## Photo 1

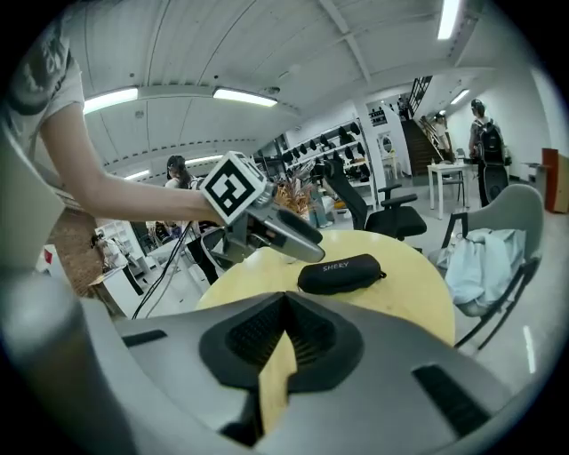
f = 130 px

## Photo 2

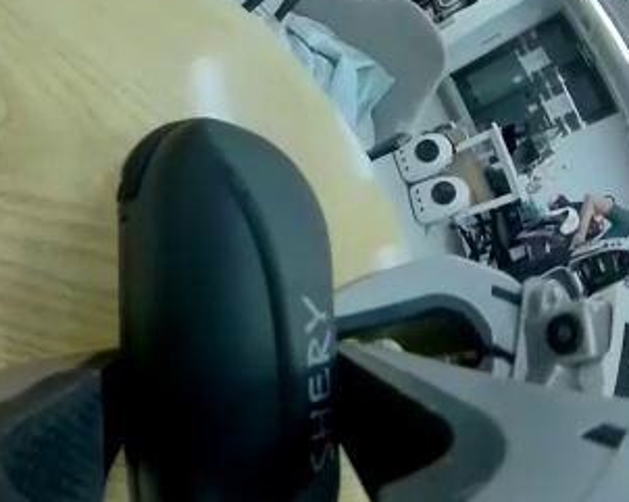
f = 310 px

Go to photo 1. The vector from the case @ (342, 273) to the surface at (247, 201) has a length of 0.2 meters.
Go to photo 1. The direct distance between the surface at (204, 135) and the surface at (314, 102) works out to 2.9 meters.
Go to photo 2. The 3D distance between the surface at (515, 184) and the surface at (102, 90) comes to 2.6 meters.
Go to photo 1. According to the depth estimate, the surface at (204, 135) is 2.7 meters from the camera.
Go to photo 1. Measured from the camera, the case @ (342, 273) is 0.2 meters away.
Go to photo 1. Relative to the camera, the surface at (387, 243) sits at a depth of 0.3 meters.
